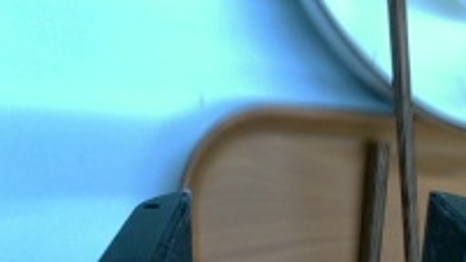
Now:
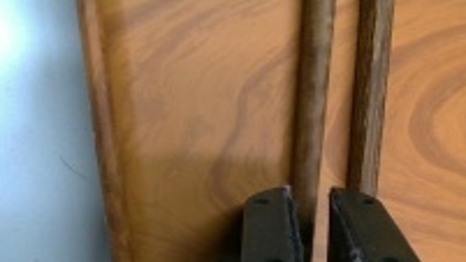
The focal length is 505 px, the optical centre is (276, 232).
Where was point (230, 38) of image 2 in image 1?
out of view
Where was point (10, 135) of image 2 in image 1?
out of view
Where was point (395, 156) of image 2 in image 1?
out of view
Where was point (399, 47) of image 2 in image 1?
out of view
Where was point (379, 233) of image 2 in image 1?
on the gripper
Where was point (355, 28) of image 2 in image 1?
out of view
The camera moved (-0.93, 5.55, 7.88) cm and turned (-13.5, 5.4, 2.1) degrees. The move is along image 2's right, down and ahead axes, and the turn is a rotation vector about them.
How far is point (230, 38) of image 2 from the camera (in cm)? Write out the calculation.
Same point in image 1: out of view, so can't triangulate
Depth ≈ 9.9 cm
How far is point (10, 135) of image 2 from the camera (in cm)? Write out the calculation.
Same point in image 1: out of view, so can't triangulate
Depth ≈ 8.6 cm
